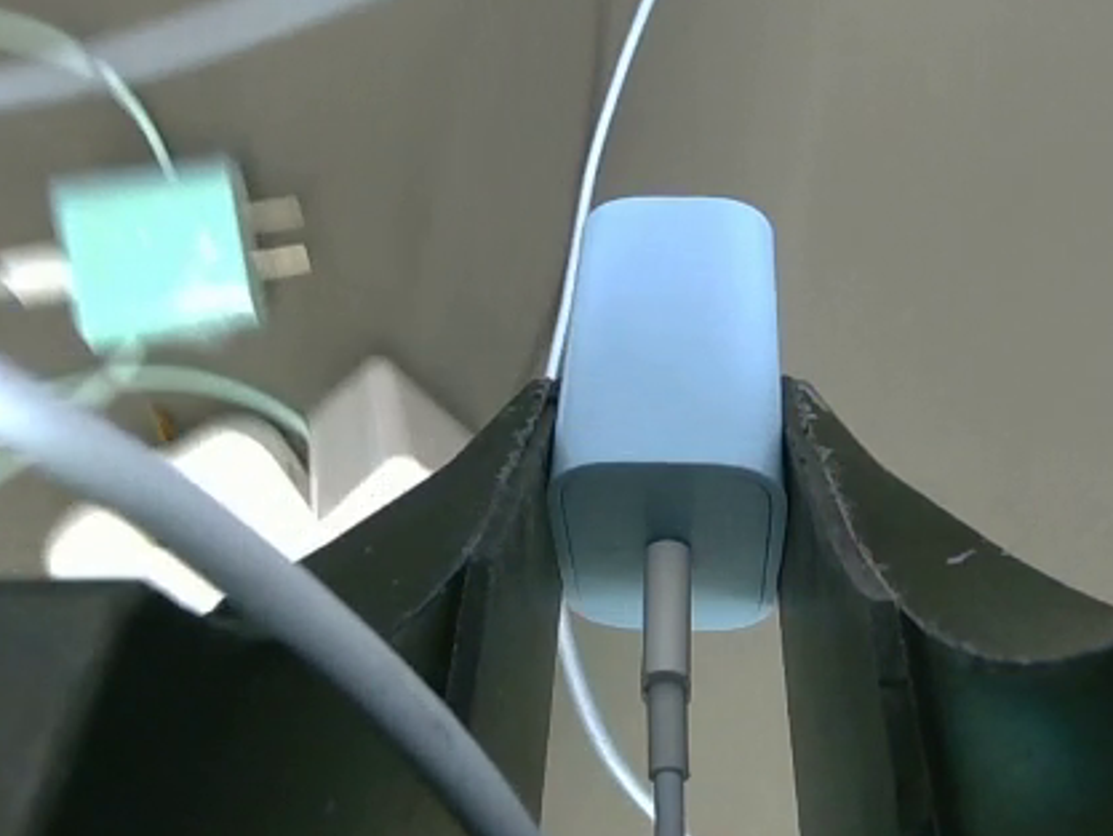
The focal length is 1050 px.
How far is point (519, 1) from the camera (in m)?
0.293
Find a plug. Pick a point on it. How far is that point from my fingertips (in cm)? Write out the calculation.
Where the fingertips would meet: pixel (669, 406), depth ≈ 14.9 cm
Plug: pixel (158, 257), depth ≈ 26.2 cm
Ahead = object depth - fingertip depth = 26.2 - 14.9 = 11.3 cm
Right of the fingertips ≈ -12.8 cm
Down from the fingertips ≈ -2.3 cm
Straight-line distance = sqrt(ahead^2 + right^2 + down^2) = sqrt(11.3^2 + (-12.8)^2 + (-2.3)^2) = 17.2 cm
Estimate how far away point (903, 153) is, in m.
0.303
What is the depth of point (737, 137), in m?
0.299
